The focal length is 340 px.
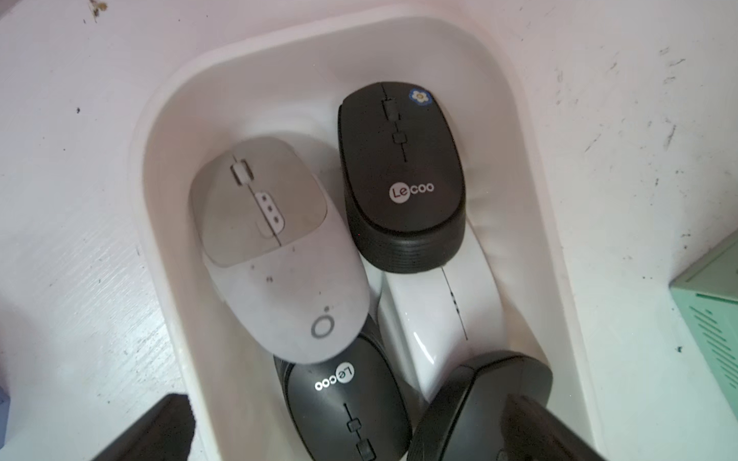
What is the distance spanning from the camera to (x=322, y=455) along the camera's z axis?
180mm

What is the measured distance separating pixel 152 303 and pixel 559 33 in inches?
11.44

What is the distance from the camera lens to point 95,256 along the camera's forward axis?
0.18 m

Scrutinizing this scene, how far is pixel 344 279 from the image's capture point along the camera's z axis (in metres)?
0.16

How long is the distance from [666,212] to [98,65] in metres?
0.36

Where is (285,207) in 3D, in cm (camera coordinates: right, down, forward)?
(-3.7, -1.0, 14.8)

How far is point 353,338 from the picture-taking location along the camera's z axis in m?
0.16

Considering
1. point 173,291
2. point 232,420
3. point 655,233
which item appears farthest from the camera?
point 655,233

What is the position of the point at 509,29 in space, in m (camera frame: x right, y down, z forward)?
(0.087, -0.117, 0.217)

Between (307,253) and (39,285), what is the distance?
15.5 centimetres

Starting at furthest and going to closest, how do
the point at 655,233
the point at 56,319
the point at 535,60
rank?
the point at 655,233
the point at 535,60
the point at 56,319

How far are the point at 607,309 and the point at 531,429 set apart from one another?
18.9 centimetres

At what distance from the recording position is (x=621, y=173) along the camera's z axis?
0.23 m

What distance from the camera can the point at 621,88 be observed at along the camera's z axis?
234mm

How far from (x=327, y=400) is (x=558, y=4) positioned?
26.1 cm

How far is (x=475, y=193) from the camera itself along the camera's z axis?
7.61 inches

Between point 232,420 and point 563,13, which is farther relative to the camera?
point 563,13

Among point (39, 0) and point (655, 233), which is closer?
point (39, 0)

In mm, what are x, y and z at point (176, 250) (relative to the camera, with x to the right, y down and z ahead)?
(-80, 8, 137)

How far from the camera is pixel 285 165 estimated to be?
0.16 metres

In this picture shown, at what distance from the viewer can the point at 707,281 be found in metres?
0.23

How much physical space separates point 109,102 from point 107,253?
0.255ft

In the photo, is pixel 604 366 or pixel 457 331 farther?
pixel 604 366
